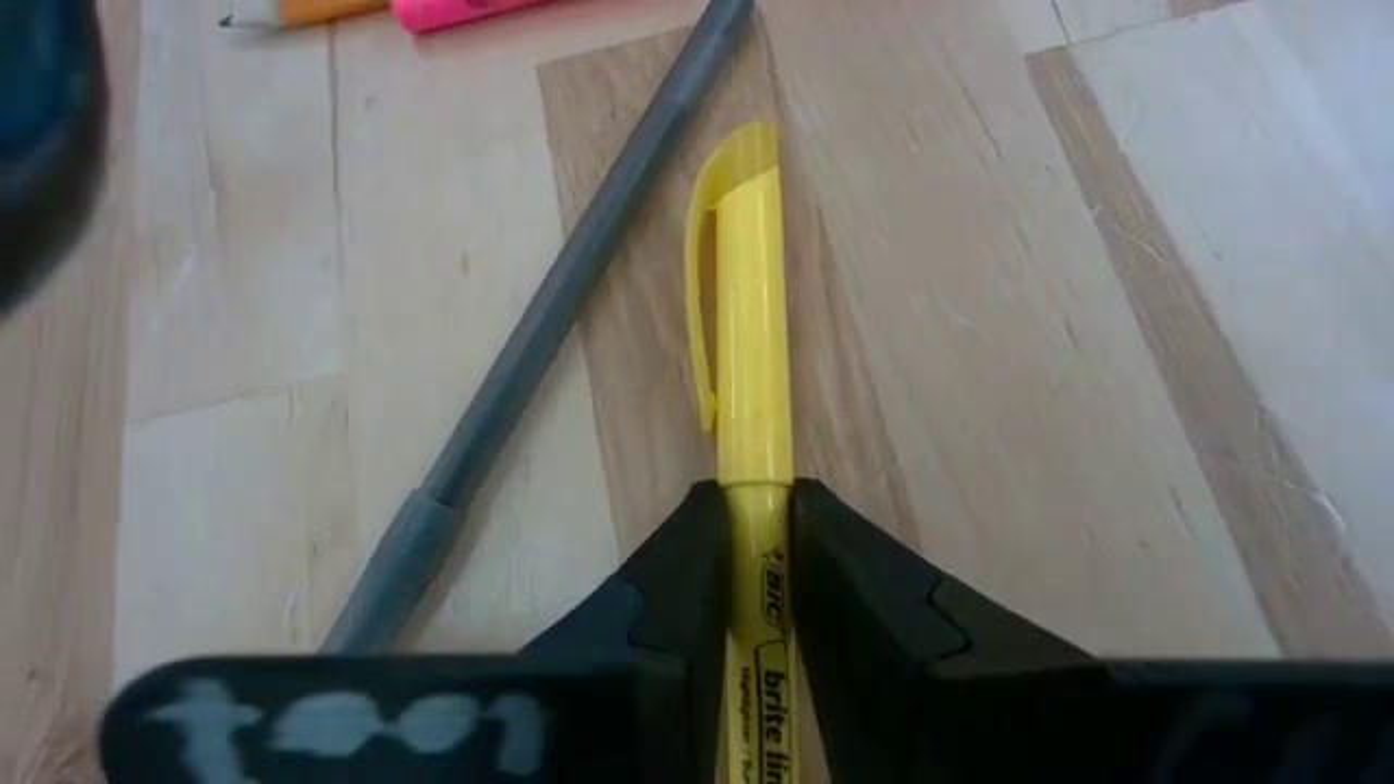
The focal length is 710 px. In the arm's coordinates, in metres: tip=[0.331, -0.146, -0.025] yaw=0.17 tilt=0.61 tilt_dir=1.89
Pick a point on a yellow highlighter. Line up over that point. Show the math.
Yellow highlighter: pixel (741, 327)
Where the gripper would land: (767, 521)
Offset right in the image ≈ -0.003 m
Offset up in the image ≈ 0.027 m
Image right, in the arm's axes = (cos(yaw), sin(yaw)) = (cos(0.17), sin(0.17)) = (0.986, 0.169)
Image up, in the arm's axes = (-sin(yaw), cos(yaw)) = (-0.169, 0.986)
Move = offset right * image right + offset up * image up = -0.003 * (0.986, 0.169) + 0.027 * (-0.169, 0.986) = (-0.008, 0.026) m
New position = tip + move = (0.331, -0.146) + (-0.008, 0.026) = (0.323, -0.120) m
Length of the move = sqrt((-0.008)^2 + 0.026^2) = 0.027 m
Lined up before moving (within 0.02 m)? 0.027 >= 0.02, so no
